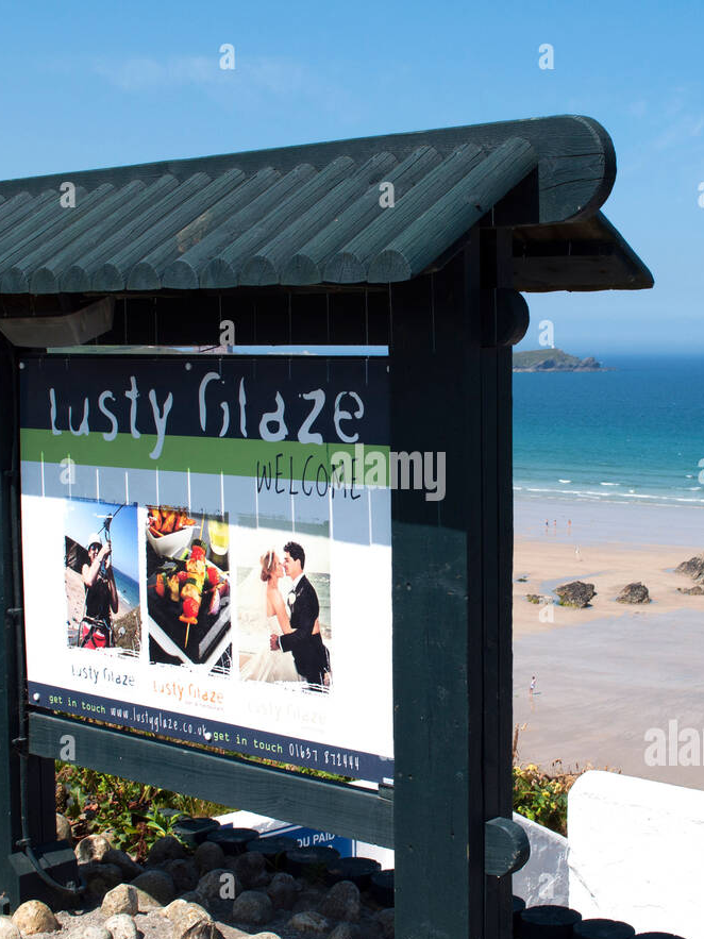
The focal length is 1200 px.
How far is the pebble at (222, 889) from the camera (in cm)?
527.3
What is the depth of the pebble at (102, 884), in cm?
541.0
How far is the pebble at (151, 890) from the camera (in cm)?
529.3
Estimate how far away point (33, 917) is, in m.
4.777
